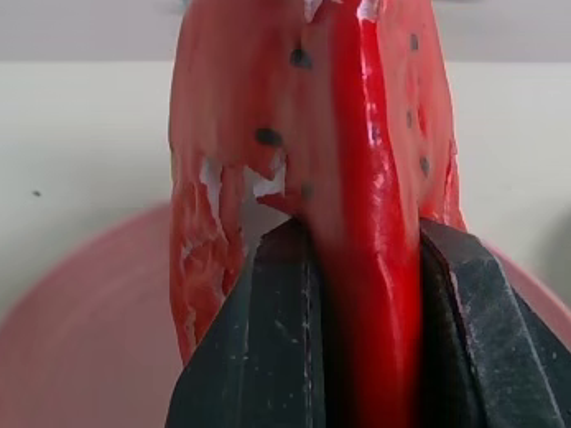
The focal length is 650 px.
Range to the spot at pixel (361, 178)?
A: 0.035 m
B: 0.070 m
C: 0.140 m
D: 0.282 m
B
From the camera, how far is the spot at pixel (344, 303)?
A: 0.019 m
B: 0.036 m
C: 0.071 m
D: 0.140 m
C
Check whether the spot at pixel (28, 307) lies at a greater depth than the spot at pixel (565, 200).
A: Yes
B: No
B
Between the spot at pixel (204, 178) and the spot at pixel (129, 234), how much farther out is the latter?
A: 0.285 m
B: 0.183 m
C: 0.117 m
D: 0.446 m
C
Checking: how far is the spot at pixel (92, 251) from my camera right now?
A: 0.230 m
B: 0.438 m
A
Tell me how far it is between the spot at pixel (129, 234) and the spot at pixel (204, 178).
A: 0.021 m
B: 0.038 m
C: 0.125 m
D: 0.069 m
C
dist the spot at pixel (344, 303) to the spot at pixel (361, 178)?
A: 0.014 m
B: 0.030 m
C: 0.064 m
A
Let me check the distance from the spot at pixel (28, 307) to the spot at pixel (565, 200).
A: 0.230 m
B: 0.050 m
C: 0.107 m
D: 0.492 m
A
